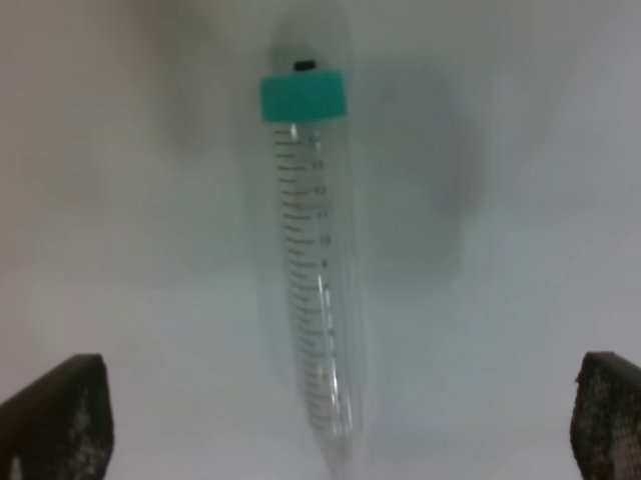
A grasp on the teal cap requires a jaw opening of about 0.5 inches.
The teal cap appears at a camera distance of 5.8 inches.
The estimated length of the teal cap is 0.8 inches.
